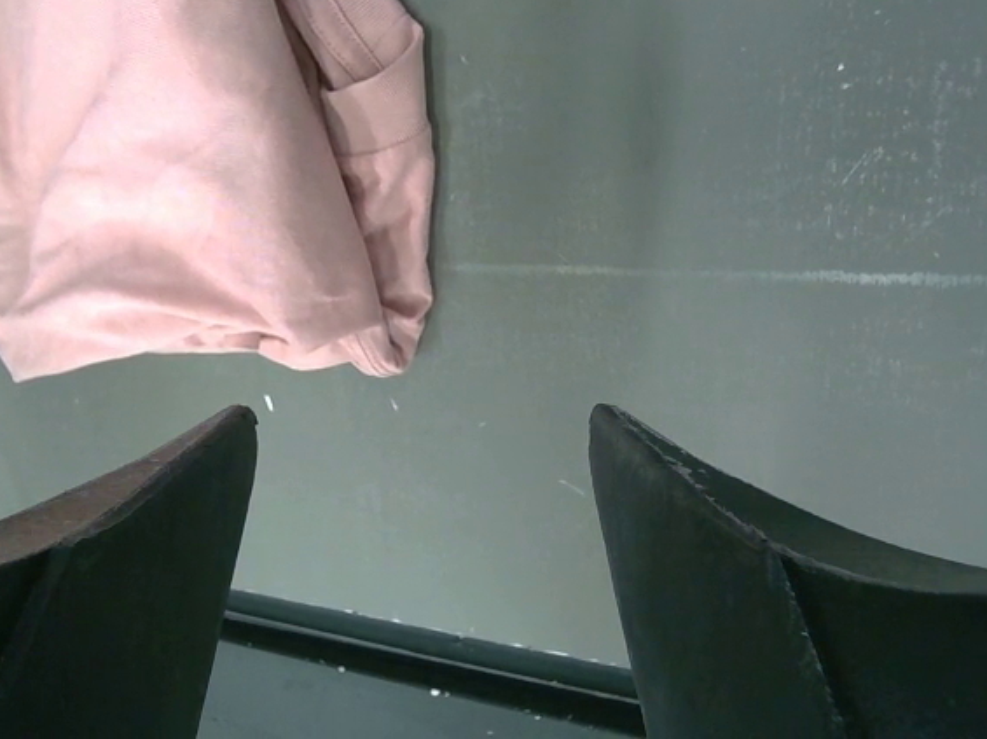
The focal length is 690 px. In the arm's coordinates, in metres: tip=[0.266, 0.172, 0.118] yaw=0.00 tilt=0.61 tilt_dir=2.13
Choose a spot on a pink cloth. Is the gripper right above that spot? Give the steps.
Pink cloth: at (156, 131)
Going straight down, the gripper lands at: (530, 283)
Gap right in the picture ~ -0.110 m
Gap up in the picture ~ 0.052 m
Picture right, in the arm's axes = (cos(yaw), sin(yaw)) = (cos(0.00), sin(0.00)) = (1.000, 0.000)
Picture up, in the arm's axes = (-sin(yaw), cos(yaw)) = (0.000, 1.000)
Move = gap right * picture right + gap up * picture up = -0.110 * (1.000, 0.000) + 0.052 * (0.000, 1.000) = (-0.110, 0.052) m
Goal = tip + move = (0.266, 0.172) + (-0.110, 0.052) = (0.156, 0.224) m
Length of the move = sqrt((-0.110)**2 + 0.052**2) = 0.122 m
Lined up (within 0.02 m)? 0.122 >= 0.02, so no
